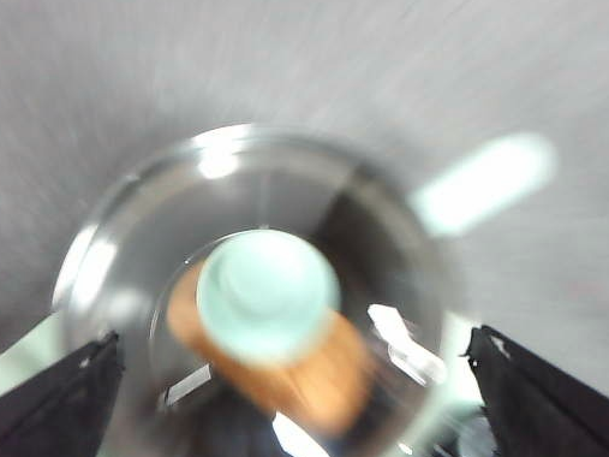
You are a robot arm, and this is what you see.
The distance from the camera to the spot at 583,302 comes out to 14.8 in.
Relative to the camera, the spot at 543,349 sits at a depth of 14.4 in.
The distance from the camera to the spot at 525,319 comes out to 14.6 in.
